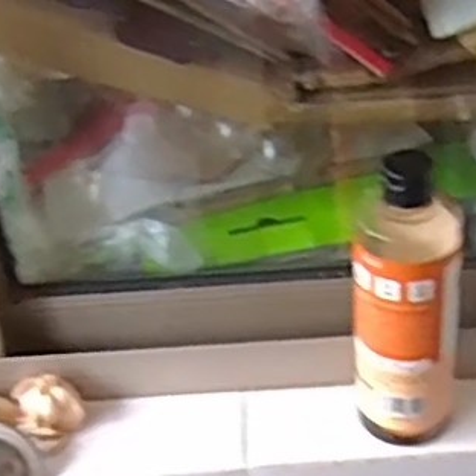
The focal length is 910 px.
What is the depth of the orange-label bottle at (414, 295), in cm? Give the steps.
Opposite edges: (413, 149), (394, 442)
Real size: about 18.6 cm
Apparent size = sqrt((413 - 394)^2 + (442 - 149)^2) = 294 px
Distance = focal length * real size / apparent size = 910 * 18.6 / 294 = 57.6 cm
